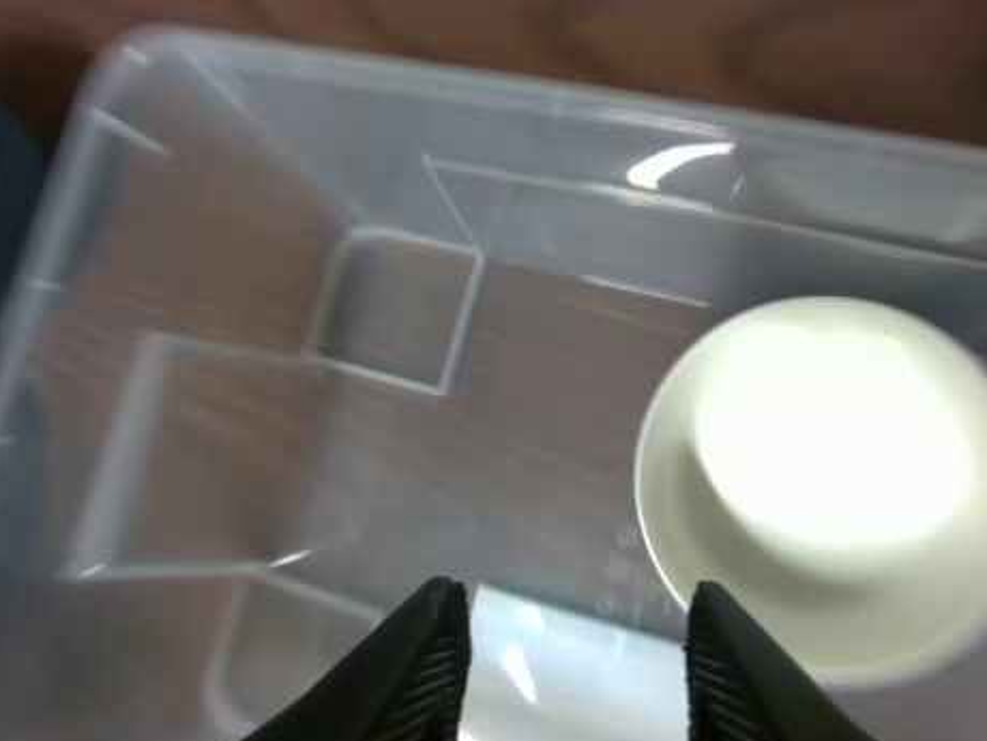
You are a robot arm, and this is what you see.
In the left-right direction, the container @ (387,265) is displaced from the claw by 0.090 m left.
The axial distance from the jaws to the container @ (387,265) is 0.259 m.
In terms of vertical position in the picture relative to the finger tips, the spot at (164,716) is further down.
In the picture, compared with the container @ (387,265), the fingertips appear lower.
